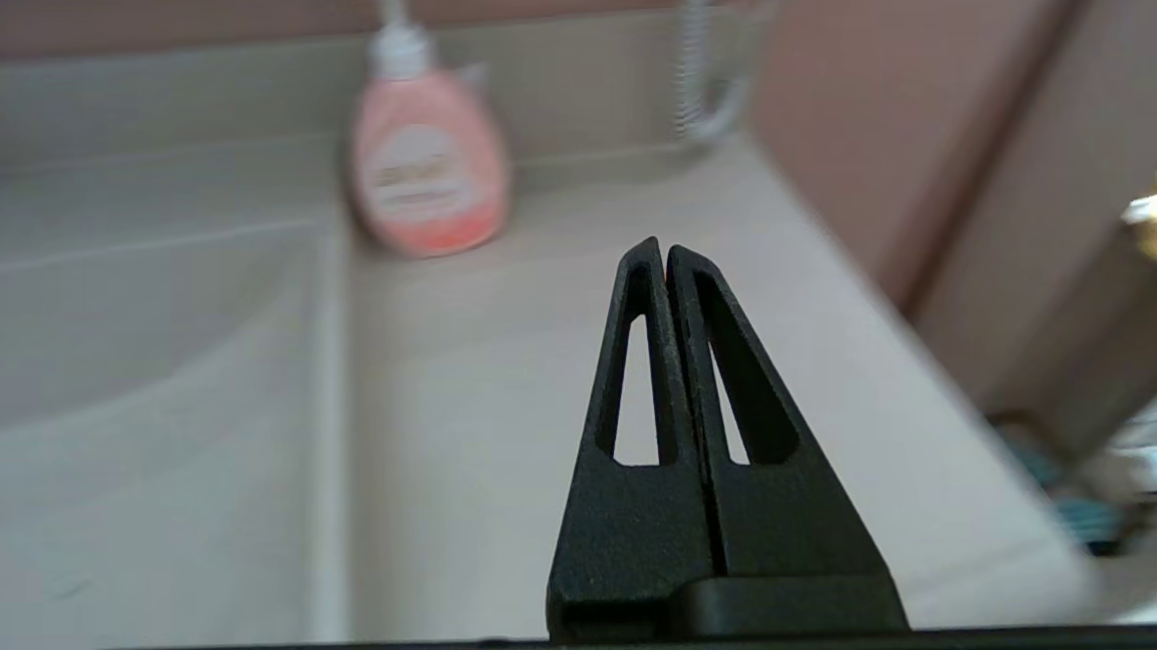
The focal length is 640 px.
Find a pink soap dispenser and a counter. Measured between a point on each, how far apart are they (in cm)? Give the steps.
Pink soap dispenser: pixel (426, 159), depth ≈ 43.8 cm
Counter: pixel (539, 381), depth ≈ 42.6 cm
Gap in the image plane ≈ 16.9 cm
Depth gap = 43.8 − 42.6 = 1.2 cm
Straight-line distance = √(gap in the image plane² + depth gap²) = √(16.9² + 1.2²) = 16.9 cm
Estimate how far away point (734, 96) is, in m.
0.56
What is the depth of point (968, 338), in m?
0.93
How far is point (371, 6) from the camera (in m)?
0.48
